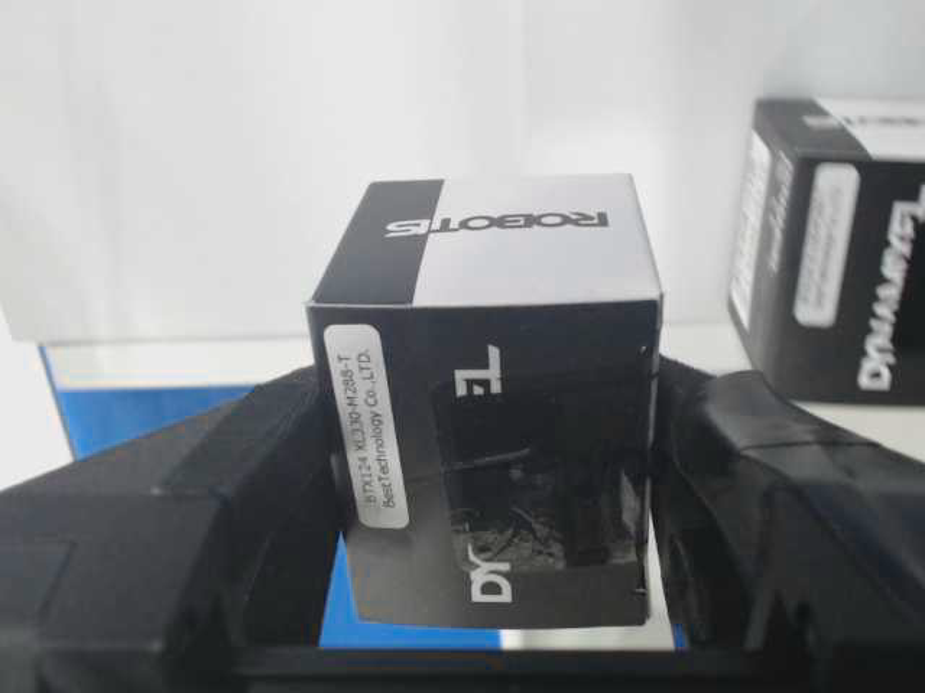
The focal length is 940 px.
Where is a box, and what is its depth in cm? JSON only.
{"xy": [827, 289], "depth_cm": 20.4}
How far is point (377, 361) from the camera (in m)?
0.129
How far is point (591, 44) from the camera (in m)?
0.235
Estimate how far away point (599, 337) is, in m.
0.123
